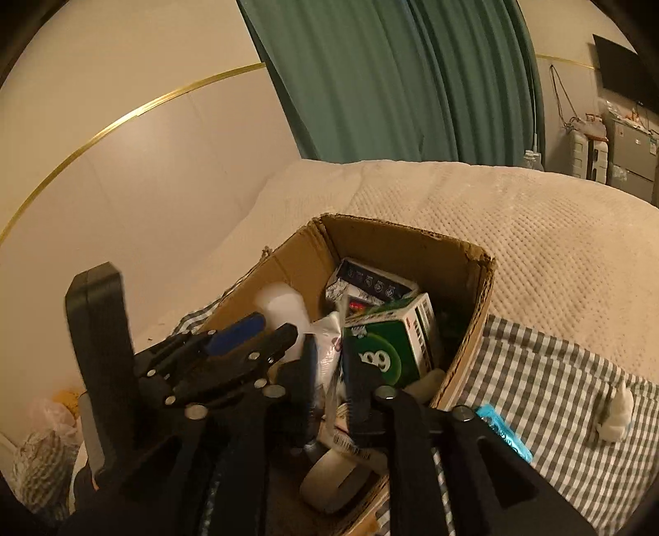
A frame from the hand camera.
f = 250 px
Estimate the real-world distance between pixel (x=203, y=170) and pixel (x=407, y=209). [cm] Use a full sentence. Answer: The straight-line distance between pixel (x=203, y=170) and pixel (x=407, y=209) is 63.7 cm.
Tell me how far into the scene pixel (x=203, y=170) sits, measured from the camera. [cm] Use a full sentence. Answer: The estimated depth of pixel (x=203, y=170) from the camera is 68.9 cm.
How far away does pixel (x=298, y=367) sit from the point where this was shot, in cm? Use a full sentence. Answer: Pixel (x=298, y=367) lies at roughly 9.6 cm from the camera.
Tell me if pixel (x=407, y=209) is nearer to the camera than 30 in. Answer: yes
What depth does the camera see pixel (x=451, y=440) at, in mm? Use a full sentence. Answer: In this image, the depth of pixel (x=451, y=440) is roughly 58 mm.
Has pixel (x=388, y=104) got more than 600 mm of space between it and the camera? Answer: yes
